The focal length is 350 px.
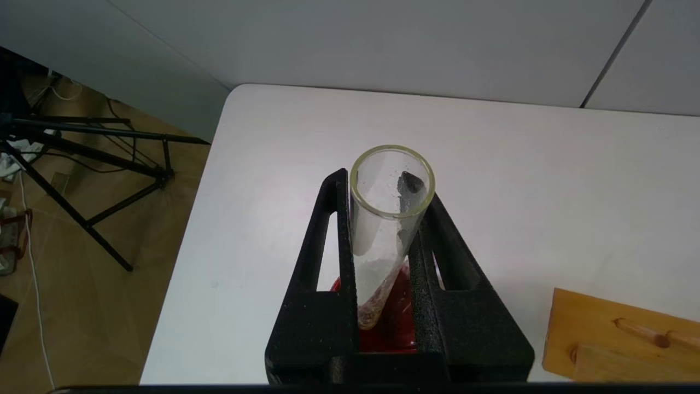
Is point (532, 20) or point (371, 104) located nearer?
point (532, 20)

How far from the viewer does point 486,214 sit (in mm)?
322

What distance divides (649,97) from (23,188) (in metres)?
2.591

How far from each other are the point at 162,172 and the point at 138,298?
1.746 ft

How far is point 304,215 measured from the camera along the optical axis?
0.384m

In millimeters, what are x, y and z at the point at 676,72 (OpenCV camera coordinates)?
(226, -83, 240)

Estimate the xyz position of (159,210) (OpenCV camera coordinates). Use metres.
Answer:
(-0.808, 0.072, 1.516)

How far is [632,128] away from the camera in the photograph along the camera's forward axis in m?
0.297

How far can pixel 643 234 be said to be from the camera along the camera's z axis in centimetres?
27.8

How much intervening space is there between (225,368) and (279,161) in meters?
0.232

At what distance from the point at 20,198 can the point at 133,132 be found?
1322 mm

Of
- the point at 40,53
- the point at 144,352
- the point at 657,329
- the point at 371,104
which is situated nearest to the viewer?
the point at 657,329

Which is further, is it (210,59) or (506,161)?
(210,59)

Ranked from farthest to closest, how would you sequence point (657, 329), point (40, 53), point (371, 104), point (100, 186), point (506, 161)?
point (100, 186), point (40, 53), point (371, 104), point (506, 161), point (657, 329)

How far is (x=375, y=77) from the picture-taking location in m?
0.356

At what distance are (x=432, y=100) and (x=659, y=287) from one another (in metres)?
0.245

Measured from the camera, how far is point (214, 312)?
0.394 m

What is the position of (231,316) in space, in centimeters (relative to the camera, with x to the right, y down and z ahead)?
(-12.7, 13.4, 38.6)

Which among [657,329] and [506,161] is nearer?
[657,329]

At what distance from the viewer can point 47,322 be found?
160.3cm

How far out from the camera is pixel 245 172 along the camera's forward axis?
0.424m

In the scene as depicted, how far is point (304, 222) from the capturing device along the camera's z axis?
0.382 metres

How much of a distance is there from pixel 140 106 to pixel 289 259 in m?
0.613
